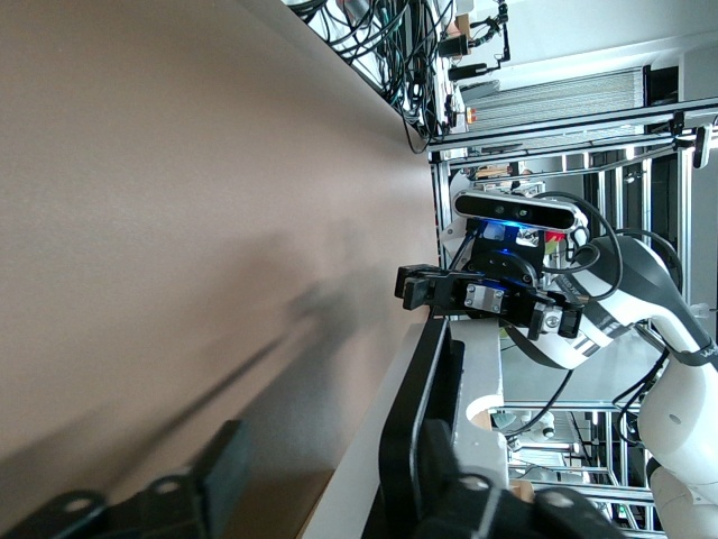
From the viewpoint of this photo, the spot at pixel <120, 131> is 22.4 cm away.
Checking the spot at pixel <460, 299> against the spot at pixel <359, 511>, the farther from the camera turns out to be the spot at pixel <460, 299>.
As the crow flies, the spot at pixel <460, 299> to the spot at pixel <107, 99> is 30.2 cm.
